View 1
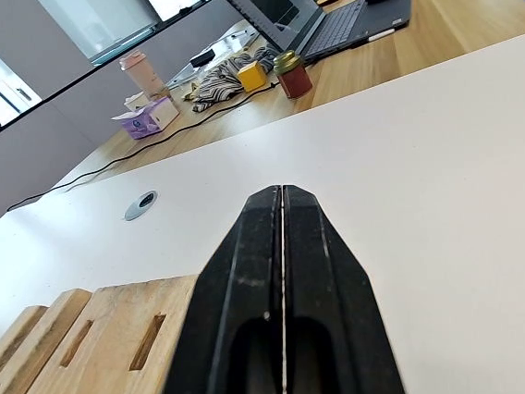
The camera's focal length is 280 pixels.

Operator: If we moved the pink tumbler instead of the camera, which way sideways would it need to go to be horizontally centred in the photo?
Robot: right
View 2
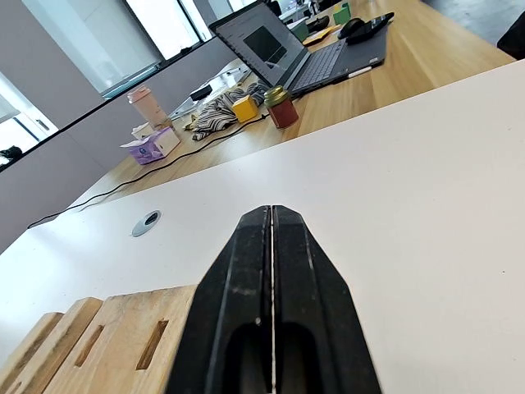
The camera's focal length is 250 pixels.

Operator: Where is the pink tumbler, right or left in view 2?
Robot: left
